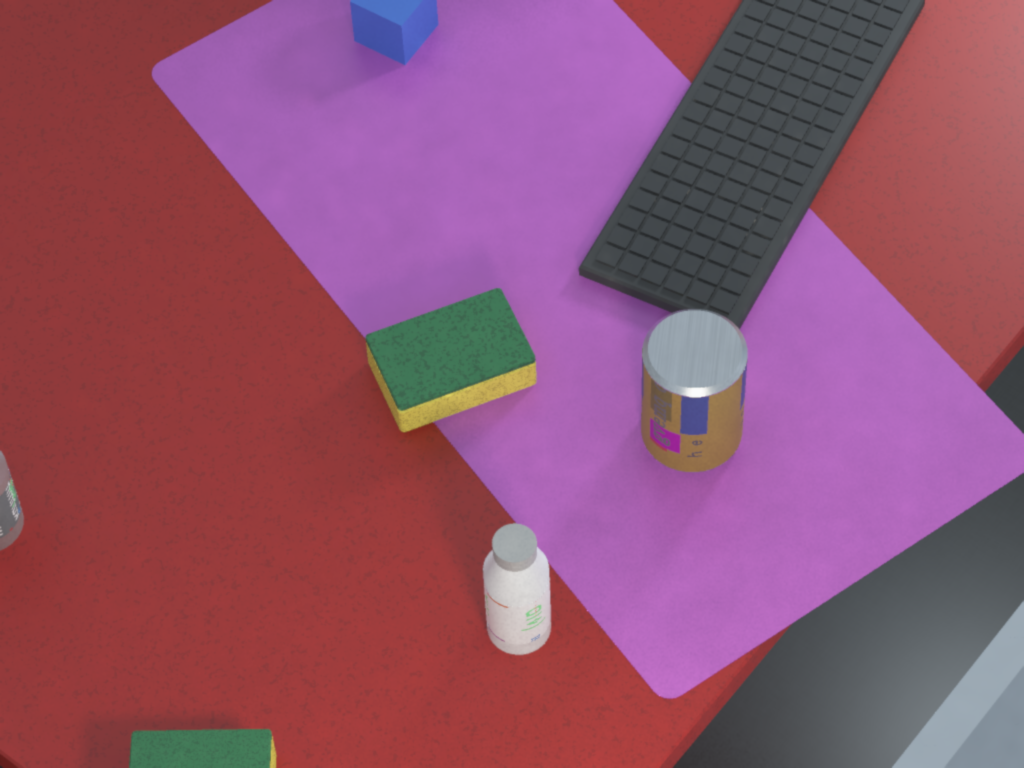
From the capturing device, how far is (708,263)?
89.03 inches

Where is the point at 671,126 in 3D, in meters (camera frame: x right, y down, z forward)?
(0.124, -0.200, 2.337)

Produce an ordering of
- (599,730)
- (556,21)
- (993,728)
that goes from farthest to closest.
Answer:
(556,21) → (599,730) → (993,728)

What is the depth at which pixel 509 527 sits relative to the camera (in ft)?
6.646

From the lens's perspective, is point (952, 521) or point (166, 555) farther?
point (952, 521)

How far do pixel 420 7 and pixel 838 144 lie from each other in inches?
13.63

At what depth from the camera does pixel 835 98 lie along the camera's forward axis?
234.3 cm

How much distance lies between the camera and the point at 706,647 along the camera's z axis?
2.103 m

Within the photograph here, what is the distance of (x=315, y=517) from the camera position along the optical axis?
217.1 cm

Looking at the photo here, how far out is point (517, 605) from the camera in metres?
2.046

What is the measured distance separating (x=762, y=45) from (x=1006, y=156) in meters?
0.211

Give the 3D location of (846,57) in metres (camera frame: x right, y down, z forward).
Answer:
(0.263, -0.257, 2.365)

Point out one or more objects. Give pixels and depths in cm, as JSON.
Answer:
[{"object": "bottle", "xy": [517, 591], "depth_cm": 203.4}, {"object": "cube", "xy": [393, 25], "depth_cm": 236.0}]

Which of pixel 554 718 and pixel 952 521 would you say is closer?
pixel 554 718

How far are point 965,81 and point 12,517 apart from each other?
81.9cm

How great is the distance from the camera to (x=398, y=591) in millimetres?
2135

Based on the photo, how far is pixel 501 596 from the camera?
6.693 ft

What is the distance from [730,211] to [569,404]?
204 mm
